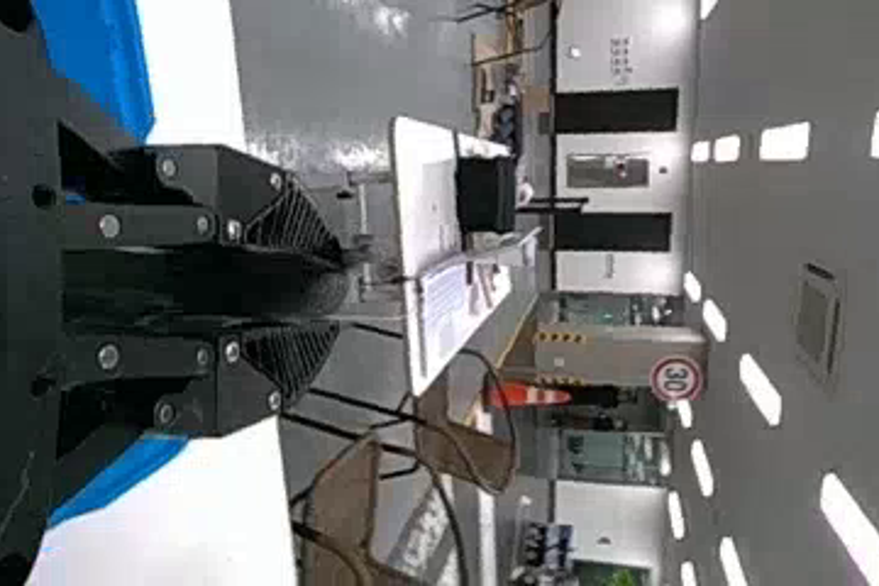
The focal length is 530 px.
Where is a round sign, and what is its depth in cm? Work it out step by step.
Pixel: (675, 379)
Opposite edges: (650, 379), (701, 379)
Apparent size = 701 - 650 = 51 px
Physical size ~ 48.7 cm
Distance = focal length * physical size / apparent size = 530 * 48.7 / 51 = 506.1 cm
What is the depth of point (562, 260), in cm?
933.4
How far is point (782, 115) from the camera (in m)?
4.655
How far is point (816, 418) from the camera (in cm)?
389.7
